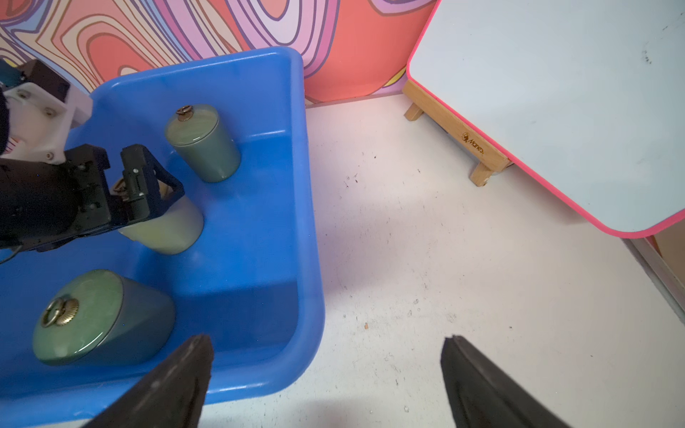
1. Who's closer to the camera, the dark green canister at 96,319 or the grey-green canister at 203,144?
dark green canister
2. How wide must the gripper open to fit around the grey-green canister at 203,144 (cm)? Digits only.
7.7
